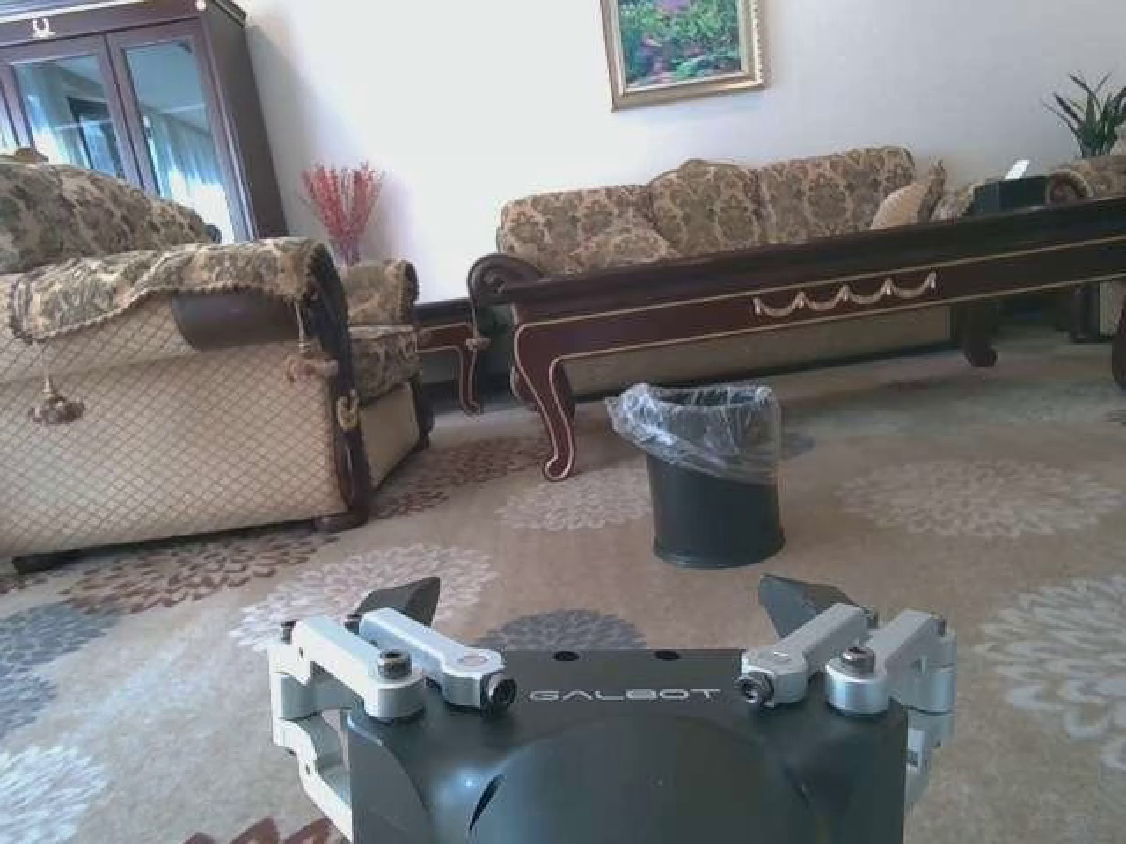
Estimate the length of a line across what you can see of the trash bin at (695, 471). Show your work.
True span: about 31.0 cm
Edge pixels: (693, 389), (698, 567)
Span in the image = sqrt((698 - 693)^2 + (567 - 389)^2) = 178 px
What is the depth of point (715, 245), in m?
3.304
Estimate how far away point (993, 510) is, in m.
1.184
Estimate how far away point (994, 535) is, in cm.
108.9
